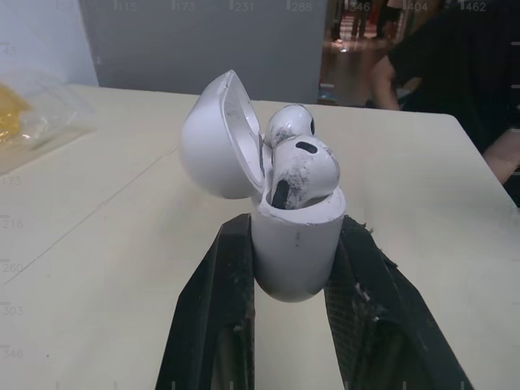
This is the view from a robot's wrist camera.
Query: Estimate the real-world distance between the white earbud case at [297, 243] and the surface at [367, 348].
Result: 24 mm
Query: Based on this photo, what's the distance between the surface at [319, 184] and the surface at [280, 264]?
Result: 19 mm
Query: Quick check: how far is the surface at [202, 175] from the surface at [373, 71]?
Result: 950 mm
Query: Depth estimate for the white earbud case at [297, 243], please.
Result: 65 mm
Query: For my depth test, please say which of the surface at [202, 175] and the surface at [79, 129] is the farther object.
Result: the surface at [79, 129]
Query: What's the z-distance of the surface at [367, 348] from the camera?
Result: 61 mm
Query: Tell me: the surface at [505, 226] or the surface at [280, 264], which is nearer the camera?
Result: the surface at [280, 264]
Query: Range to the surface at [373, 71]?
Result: 888 mm
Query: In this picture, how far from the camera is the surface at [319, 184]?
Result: 64 mm
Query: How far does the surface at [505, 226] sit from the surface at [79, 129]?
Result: 508 mm
